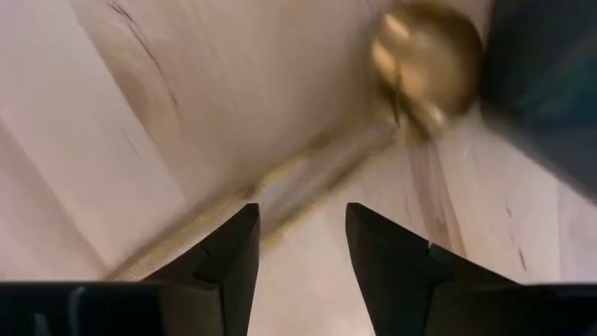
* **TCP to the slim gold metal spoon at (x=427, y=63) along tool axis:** 0.5in
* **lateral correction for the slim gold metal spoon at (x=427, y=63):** right
